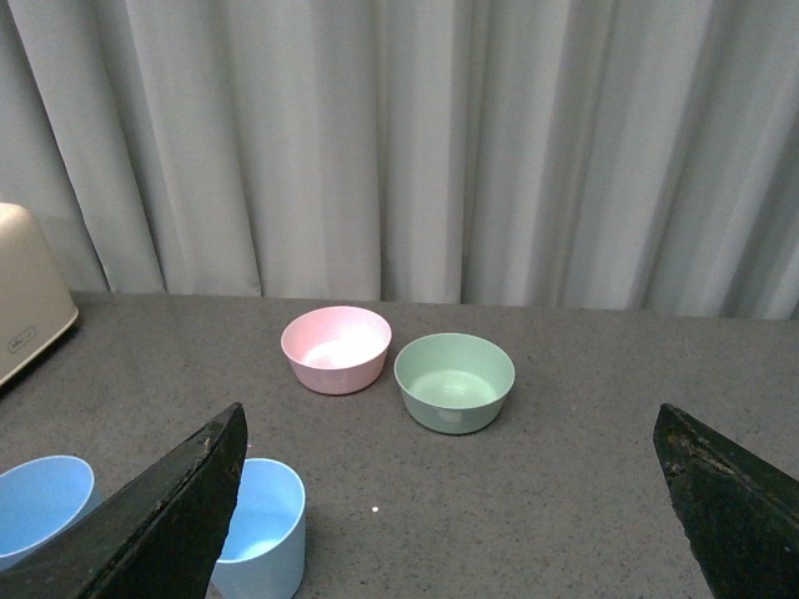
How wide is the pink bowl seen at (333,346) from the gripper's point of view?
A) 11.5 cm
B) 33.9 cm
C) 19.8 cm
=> A)
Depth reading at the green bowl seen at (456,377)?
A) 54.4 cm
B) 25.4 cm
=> A)
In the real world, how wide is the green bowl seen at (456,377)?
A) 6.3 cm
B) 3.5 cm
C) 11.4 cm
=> C)
